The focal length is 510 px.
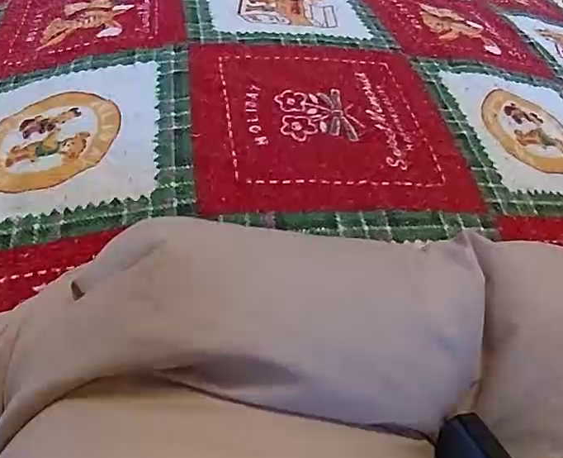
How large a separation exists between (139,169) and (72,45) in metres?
0.09

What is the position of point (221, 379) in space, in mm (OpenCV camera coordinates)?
(-9, 24, 78)

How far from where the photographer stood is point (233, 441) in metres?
0.07

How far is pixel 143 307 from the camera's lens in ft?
0.27

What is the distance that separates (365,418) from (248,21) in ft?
0.62

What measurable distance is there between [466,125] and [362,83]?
4.4 centimetres

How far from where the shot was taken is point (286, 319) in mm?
85

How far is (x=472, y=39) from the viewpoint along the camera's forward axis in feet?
0.81

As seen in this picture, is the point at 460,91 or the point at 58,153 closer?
the point at 58,153

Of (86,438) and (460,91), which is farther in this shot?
(460,91)

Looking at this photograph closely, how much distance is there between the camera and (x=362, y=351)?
0.09 metres

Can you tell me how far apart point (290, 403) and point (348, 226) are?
0.07 m

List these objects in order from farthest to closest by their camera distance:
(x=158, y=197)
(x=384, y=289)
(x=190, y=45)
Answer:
(x=190, y=45) → (x=158, y=197) → (x=384, y=289)

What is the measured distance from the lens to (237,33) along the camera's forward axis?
0.690 ft

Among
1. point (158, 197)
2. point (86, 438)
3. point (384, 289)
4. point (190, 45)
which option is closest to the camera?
point (86, 438)

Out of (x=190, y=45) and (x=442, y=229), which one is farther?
(x=190, y=45)

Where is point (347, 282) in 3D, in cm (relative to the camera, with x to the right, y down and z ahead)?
(1.2, 1.0, 9.3)

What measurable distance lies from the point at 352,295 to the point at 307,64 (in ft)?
0.43

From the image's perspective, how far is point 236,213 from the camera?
0.465 ft

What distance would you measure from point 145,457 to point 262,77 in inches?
5.94

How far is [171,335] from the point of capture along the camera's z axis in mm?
79

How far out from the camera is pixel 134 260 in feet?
0.30

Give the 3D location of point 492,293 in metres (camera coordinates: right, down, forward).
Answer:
(0.047, 0.013, 0.105)
